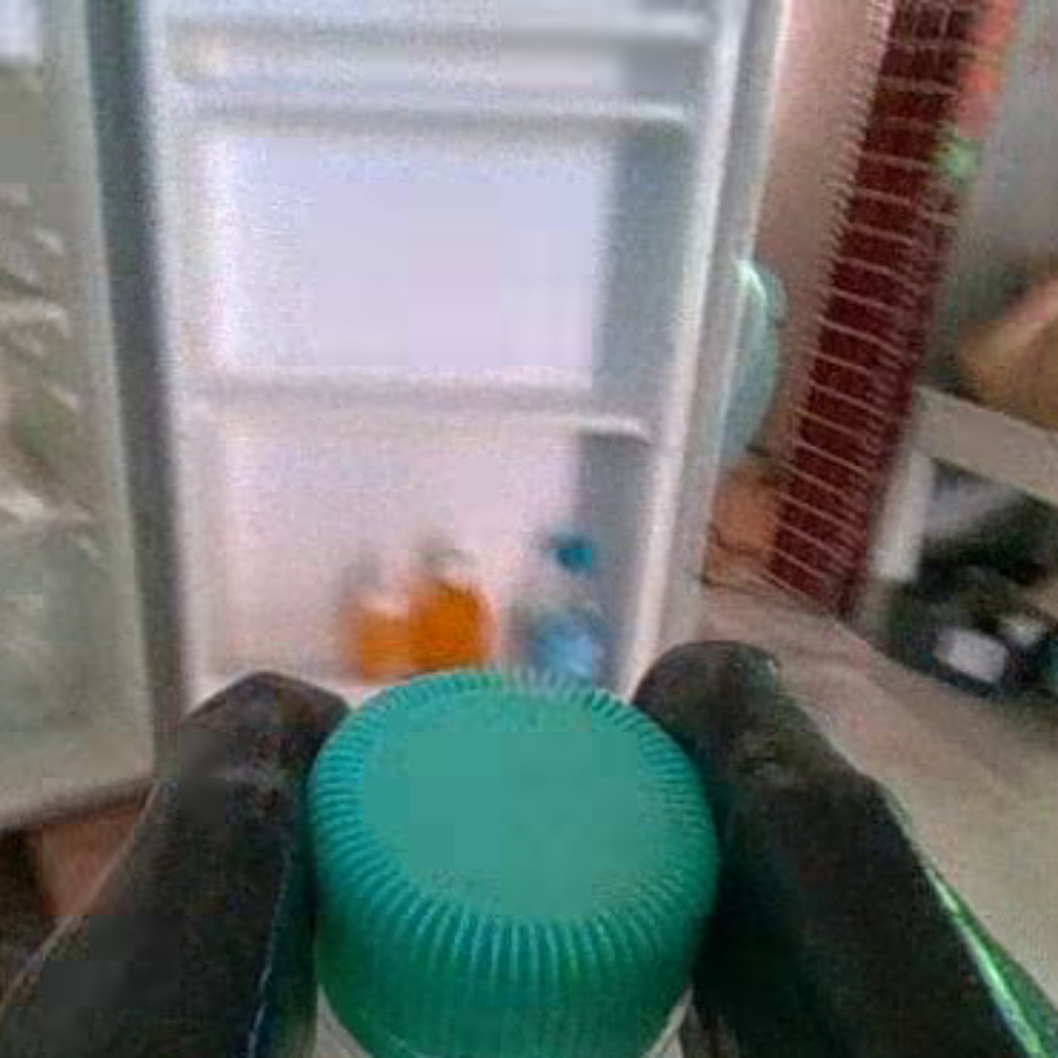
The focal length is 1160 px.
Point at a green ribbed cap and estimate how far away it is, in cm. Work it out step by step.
Position in the image: (513, 836)
Endpoints: (321, 890), (713, 890)
Span in pixels = 713 - 321 = 392 px
Actual span ≈ 2.6 cm
Depth = focal length * actual span / span in pixels = 1160 * 2.6 / 392 = 7.7 cm
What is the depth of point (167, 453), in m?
0.860
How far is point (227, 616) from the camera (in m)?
0.913
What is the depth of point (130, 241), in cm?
80.8
